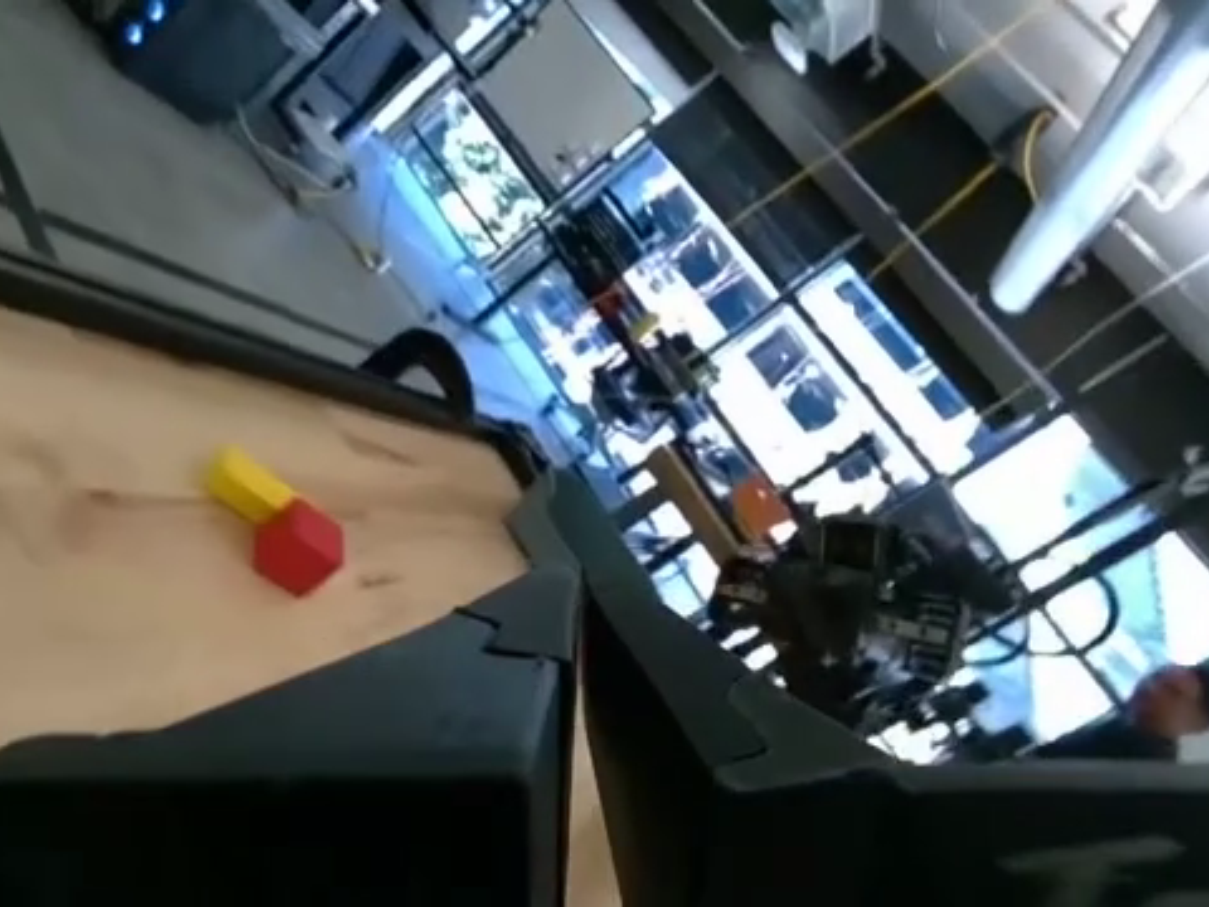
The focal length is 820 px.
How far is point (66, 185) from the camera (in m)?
2.231
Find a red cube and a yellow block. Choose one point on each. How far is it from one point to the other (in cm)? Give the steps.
Red cube: pixel (298, 558), depth ≈ 38.0 cm
Yellow block: pixel (243, 482), depth ≈ 38.8 cm
Offset in the image plane ≈ 4.5 cm
Depth offset = 38.8 - 38.0 = 0.8 cm
Total distance = √(offset in the image plane² + depth offset²) = √(4.5² + 0.8²) = 4.6 cm
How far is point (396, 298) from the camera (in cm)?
417.1
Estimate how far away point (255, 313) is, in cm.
270.5
